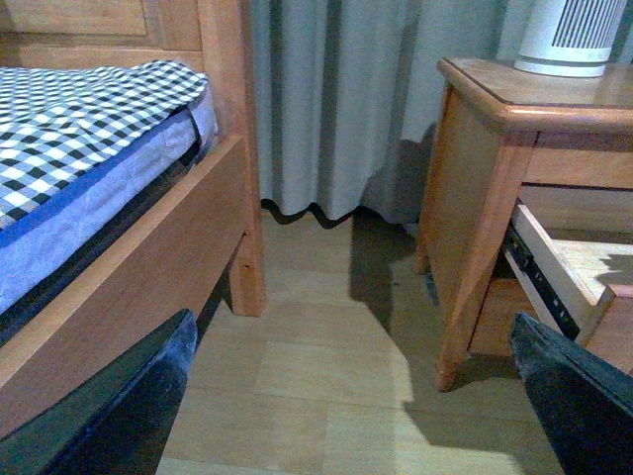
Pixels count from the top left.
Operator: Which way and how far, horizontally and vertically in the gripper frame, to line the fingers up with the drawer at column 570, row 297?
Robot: To line the gripper up with the drawer at column 570, row 297 in its own frame, it should move 21.6 centimeters to the right and 14.5 centimeters down.
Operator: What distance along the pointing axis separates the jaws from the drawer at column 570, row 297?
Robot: Along the gripper's pointing direction, the drawer at column 570, row 297 lies ahead of the fingertips by 19.8 centimeters.
